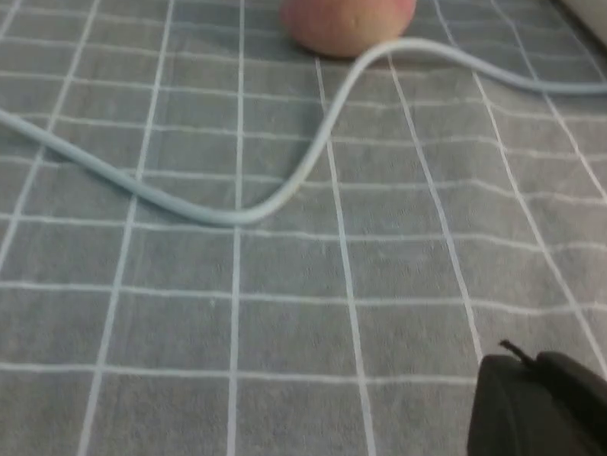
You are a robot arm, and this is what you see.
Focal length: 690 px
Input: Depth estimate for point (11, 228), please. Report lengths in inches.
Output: 10.5
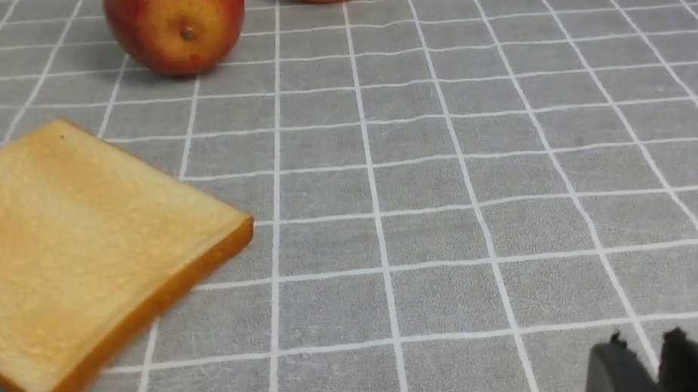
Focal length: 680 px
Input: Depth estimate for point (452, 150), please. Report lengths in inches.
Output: 14.2
